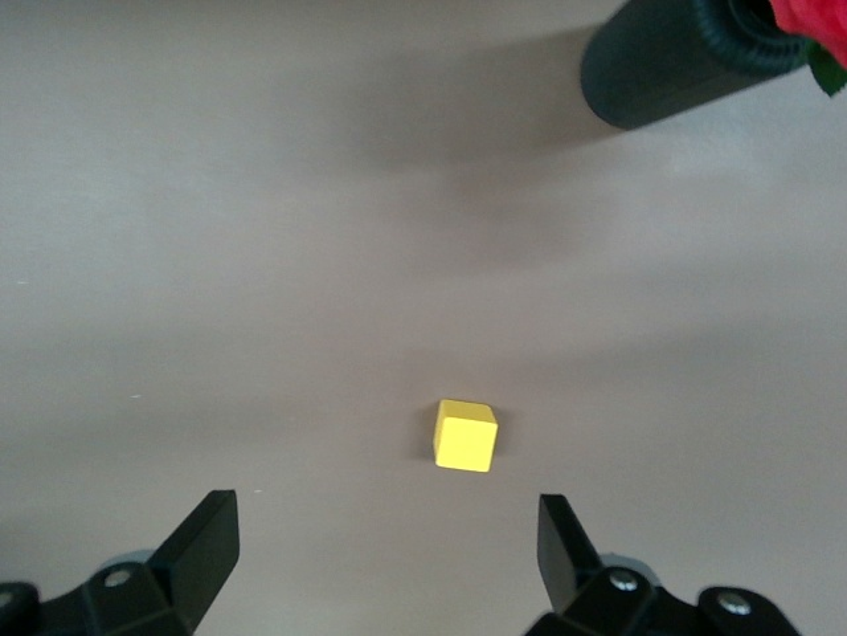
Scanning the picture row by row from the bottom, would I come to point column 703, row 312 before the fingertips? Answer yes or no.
no
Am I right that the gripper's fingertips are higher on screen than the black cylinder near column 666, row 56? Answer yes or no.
no
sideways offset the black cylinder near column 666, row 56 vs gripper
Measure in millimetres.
154 mm right
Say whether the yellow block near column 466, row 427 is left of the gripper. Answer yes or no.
no
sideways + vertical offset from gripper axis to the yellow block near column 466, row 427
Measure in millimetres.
50 mm right / 73 mm down
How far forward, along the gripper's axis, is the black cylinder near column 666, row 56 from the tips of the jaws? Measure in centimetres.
15.8 cm
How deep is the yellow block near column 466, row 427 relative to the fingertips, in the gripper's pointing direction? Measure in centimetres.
29.8 cm
